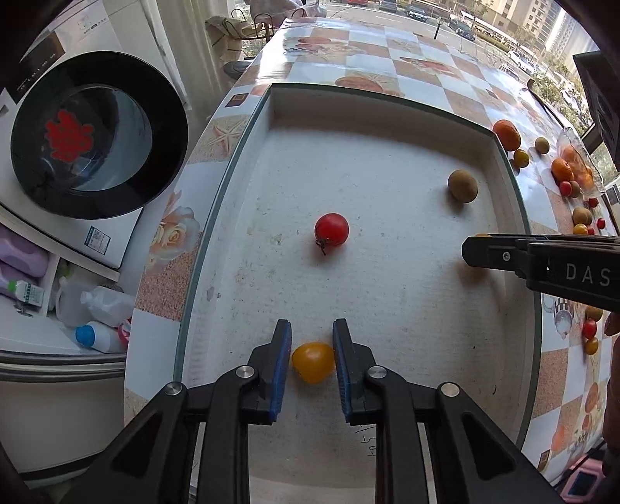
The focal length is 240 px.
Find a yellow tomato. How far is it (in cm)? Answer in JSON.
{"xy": [313, 359], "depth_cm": 10.9}
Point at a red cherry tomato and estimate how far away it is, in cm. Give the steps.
Location: (330, 228)
Opposite edges: (316, 239), (347, 222)
Apparent span = sqrt((347 - 316)**2 + (239 - 222)**2) = 35 px
True span ~ 2.0 cm
Distance from the camera = focal length * true span / apparent span = 240 * 2.0 / 35 = 13.7 cm
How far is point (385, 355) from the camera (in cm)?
12.5
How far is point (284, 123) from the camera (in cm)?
18.1
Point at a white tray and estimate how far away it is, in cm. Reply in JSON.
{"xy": [371, 158], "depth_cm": 16.8}
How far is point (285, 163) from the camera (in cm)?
16.7
